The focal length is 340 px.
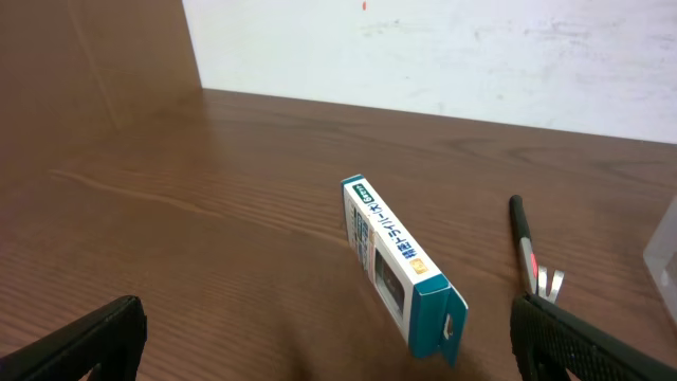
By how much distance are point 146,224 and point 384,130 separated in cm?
36.3

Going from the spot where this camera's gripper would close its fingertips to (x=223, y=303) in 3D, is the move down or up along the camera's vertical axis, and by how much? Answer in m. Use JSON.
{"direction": "down", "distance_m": 0.062}

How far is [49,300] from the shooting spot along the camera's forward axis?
0.968 ft

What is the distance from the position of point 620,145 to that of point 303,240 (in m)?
0.495

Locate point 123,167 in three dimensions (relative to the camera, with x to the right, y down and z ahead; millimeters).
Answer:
(-301, -32, 472)

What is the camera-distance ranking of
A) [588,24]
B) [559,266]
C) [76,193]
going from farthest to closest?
[588,24] → [76,193] → [559,266]

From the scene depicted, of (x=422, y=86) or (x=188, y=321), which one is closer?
(x=188, y=321)

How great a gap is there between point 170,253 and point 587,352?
34.9cm

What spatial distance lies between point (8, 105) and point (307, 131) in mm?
379

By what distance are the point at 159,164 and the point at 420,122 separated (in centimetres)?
40.9

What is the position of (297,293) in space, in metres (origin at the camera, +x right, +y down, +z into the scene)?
(-0.037, 0.089, 0.299)

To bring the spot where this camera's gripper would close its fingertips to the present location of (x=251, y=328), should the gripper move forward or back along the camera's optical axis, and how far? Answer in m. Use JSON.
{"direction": "forward", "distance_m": 0.176}

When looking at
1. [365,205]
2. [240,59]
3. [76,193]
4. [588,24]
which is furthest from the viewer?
[240,59]

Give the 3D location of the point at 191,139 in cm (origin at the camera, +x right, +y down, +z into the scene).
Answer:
(-23.4, -8.2, 53.9)

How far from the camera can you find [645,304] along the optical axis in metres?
0.284

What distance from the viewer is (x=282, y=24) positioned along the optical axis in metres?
0.599

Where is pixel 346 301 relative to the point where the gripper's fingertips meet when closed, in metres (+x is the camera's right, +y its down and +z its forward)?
(0.006, 0.060, 0.197)

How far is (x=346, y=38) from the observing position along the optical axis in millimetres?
578

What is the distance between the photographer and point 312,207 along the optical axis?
395 mm

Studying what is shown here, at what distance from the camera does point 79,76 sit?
48.8 cm

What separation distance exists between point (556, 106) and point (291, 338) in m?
0.521

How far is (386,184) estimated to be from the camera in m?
0.432

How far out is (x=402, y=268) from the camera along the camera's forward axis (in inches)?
8.71

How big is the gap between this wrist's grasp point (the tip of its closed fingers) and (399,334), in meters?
0.193

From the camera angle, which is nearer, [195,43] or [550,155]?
[550,155]

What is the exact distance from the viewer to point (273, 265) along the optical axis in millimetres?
325
